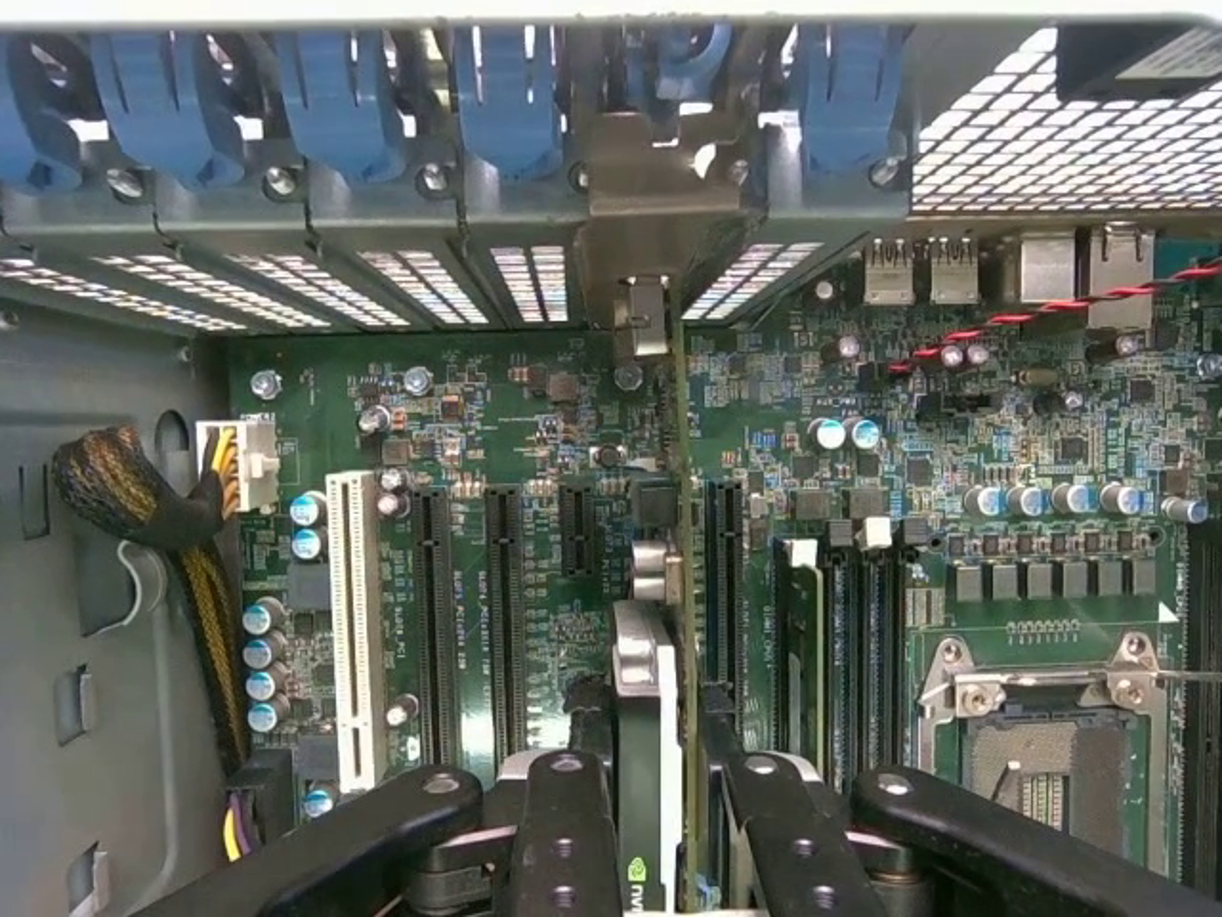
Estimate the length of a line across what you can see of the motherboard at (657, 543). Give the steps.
True size: about 27.3 cm
Edge pixels: (246, 515), (1187, 581)
Size in the image = sqrt((1187 - 246)^2 + (581 - 515)^2) = 943 px
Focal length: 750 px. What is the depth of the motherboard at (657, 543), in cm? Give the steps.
Distance from the camera = focal length * true size / size in the image = 750 * 27.3 / 943 = 21.7 cm
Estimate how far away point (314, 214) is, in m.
0.100
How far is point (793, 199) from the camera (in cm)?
10.3
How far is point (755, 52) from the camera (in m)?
0.093
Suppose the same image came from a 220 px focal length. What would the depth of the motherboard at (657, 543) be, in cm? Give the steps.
Distance from the camera = focal length * true size / size in the image = 220 * 27.3 / 943 = 6.4 cm
